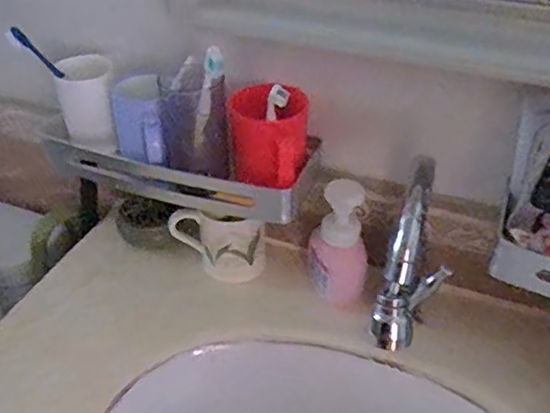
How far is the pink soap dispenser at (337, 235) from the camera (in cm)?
67.6
